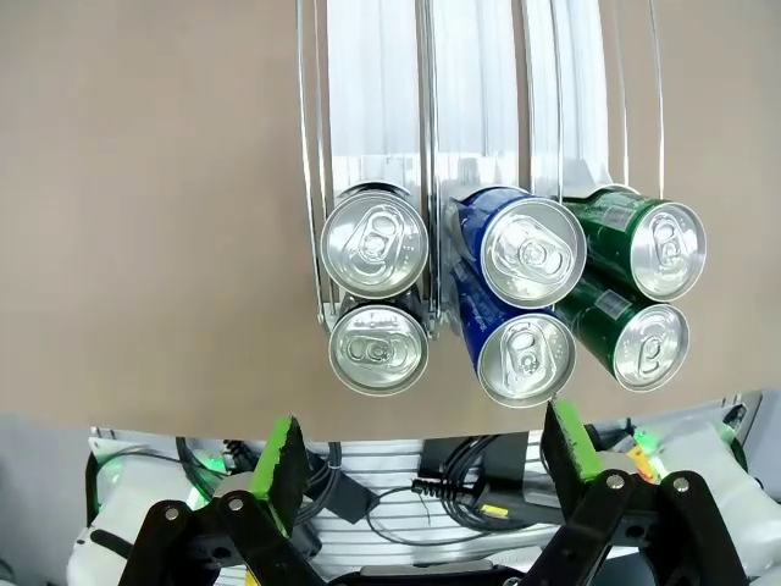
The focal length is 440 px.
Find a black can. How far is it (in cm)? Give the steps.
Position in the image: (376, 239)
Edges: (374, 191), (374, 299)
Apparent size = 299 - 191 = 108 px
Actual size: about 5.2 cm
Distance from the camera = focal length * actual size / apparent size = 440 * 5.2 / 108 = 21.2 cm
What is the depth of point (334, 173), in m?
0.309
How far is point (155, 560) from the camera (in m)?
0.078
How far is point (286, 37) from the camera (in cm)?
28.5
